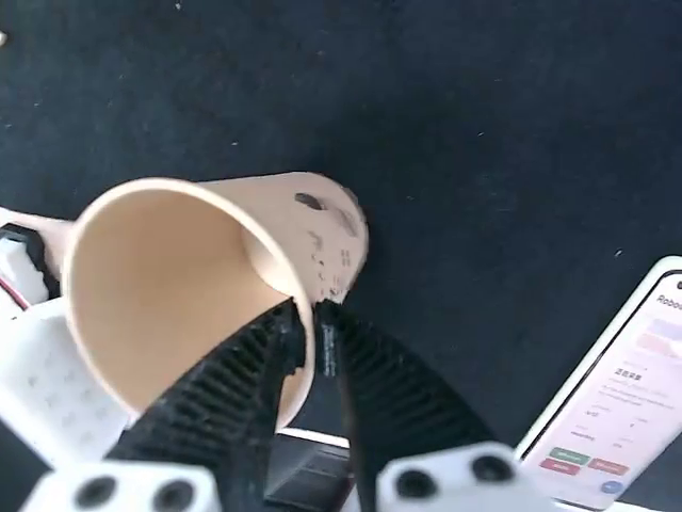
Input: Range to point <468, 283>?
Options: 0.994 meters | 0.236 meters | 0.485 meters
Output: 0.236 meters
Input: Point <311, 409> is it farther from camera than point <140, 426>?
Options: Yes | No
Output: Yes
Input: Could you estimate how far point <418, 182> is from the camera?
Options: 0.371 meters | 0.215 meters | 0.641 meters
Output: 0.215 meters
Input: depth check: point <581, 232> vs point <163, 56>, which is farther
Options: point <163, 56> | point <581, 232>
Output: point <581, 232>
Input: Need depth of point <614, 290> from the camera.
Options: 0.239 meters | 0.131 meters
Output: 0.239 meters
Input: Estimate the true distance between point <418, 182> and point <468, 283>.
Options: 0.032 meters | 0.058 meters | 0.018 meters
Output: 0.058 meters
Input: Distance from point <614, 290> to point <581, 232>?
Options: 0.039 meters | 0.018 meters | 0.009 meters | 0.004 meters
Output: 0.039 meters
